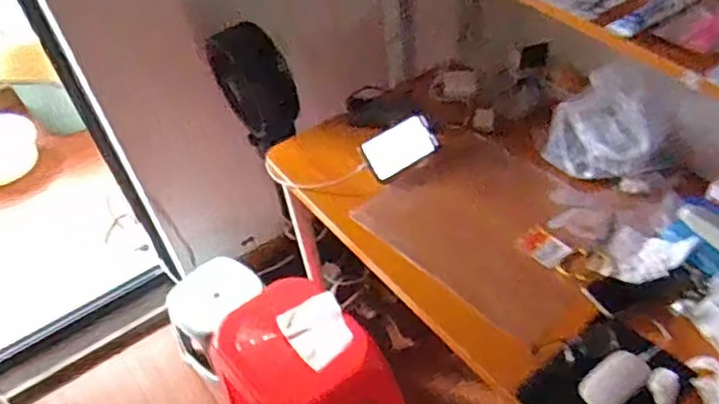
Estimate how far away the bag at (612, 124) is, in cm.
114.9
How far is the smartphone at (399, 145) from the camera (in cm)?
126.5
